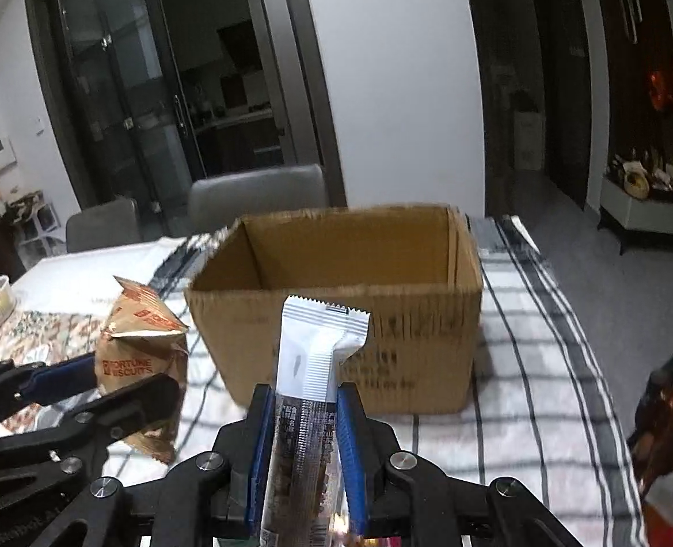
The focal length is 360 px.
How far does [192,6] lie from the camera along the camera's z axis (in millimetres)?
2674

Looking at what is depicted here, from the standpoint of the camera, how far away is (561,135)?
2.443 m

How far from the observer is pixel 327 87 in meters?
1.237

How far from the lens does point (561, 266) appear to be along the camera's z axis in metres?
1.677

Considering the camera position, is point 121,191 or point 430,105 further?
point 121,191

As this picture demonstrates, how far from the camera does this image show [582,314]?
4.433 ft

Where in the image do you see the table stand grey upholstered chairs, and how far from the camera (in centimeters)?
(258, 195), 77.7 centimeters

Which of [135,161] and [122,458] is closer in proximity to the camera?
[122,458]

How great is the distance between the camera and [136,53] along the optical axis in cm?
128.5

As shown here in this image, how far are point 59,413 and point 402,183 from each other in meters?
1.364

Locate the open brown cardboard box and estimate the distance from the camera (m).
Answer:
(413, 333), 0.249 m

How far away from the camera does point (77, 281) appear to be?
708 mm

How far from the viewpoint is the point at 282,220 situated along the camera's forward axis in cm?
37.4

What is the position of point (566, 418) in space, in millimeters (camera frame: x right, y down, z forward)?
(227, 134, 270)

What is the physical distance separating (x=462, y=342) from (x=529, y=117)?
11.117 feet

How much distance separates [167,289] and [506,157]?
3.385 metres

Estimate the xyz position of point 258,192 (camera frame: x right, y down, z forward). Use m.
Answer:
(-0.175, -0.186, 0.778)

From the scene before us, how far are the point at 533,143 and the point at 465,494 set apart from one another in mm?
3593

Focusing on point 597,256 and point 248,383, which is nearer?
point 248,383
